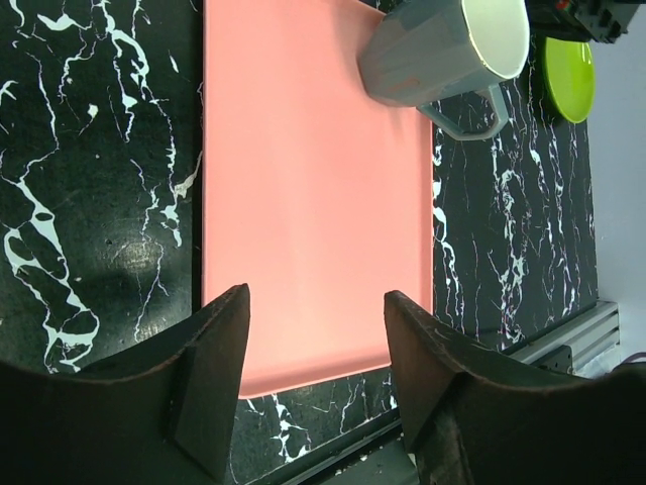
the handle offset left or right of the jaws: 12.1 centimetres to the right.
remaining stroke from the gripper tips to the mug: 19.6 centimetres.
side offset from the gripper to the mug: 7.5 centimetres to the right.
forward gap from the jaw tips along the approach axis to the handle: 18.4 centimetres.
